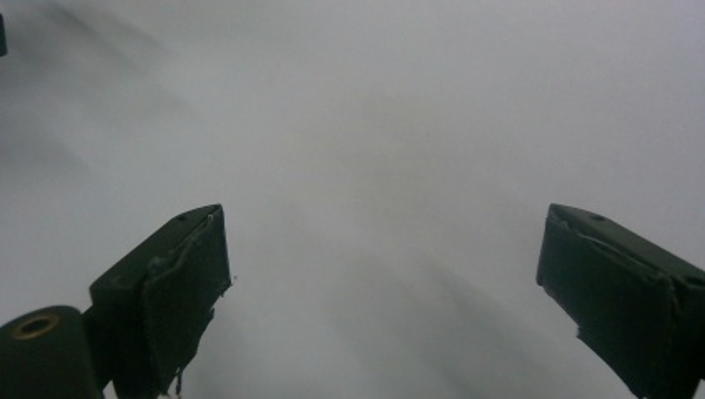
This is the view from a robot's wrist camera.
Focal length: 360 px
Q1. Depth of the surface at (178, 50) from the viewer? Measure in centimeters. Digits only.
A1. 21.3

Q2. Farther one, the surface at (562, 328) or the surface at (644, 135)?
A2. surface at (644, 135)

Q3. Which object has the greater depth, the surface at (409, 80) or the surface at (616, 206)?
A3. surface at (409, 80)

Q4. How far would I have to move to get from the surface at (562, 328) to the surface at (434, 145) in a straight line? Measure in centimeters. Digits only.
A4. 8.7

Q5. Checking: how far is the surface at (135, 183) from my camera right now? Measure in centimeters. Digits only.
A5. 16.4

